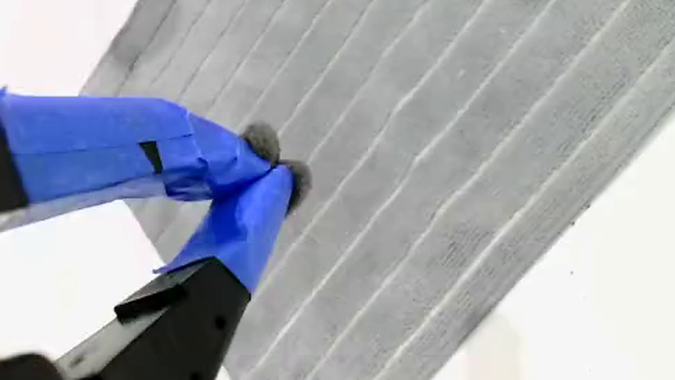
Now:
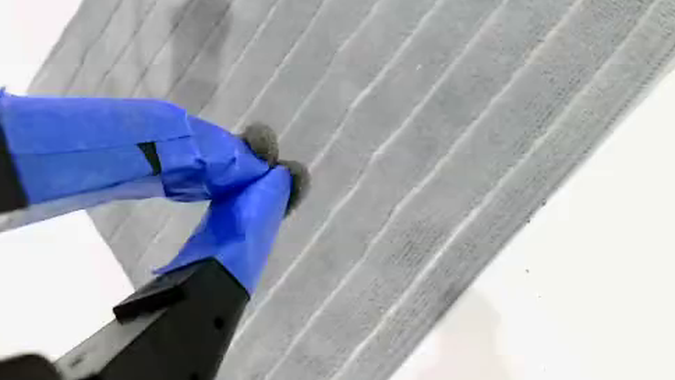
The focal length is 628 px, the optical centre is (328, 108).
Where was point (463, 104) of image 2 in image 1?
[506, 107]
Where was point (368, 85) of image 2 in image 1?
[411, 90]
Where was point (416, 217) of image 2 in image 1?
[459, 219]
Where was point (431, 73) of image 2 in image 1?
[474, 78]
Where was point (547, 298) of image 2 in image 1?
[591, 300]
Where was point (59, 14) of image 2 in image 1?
[108, 24]
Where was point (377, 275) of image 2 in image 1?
[420, 276]
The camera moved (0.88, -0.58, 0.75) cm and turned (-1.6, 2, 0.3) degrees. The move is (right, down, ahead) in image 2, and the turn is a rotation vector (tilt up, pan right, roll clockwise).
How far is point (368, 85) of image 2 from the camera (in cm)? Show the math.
Match in image 1: (411, 90)
Lens distortion: small
With the camera's turn undone = (411, 90) rotated by (1.6, -2, -0.3) degrees = (389, 72)
Shift in x = 389 - 368 = 21 px
Pixels from centre = 389 - 328 = 61 px
Depth = (focal length * move right - pixels from centre * move ahead) / shift = (628 * 0.88 - 61 * 0.75) / 21 = (552.64 - 45.75) / 21 = 506.89 / 21 = 24.1 cm
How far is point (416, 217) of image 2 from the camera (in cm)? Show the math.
Match in image 1: (459, 219)
Lens distortion: small
With the camera's turn undone = (459, 219) rotated by (1.6, -2, -0.3) degrees = (436, 200)
Shift in x = 436 - 416 = 20 px
Pixels from centre = 436 - 328 = 108 px
Depth = (focal length * move right - pixels from centre * move ahead) / shift = (628 * 0.88 - 108 * 0.75) / 20 = (552.64 - 81) / 20 = 471.64 / 20 = 23.6 cm
